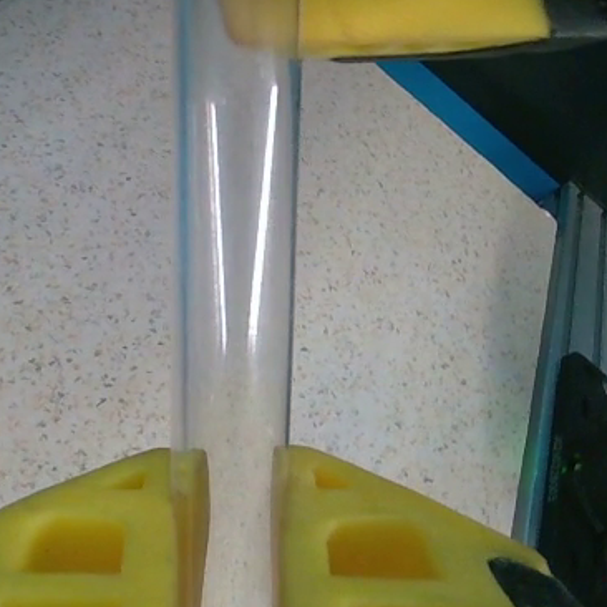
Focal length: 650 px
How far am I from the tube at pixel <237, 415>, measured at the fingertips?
Roughly 2.9 centimeters.

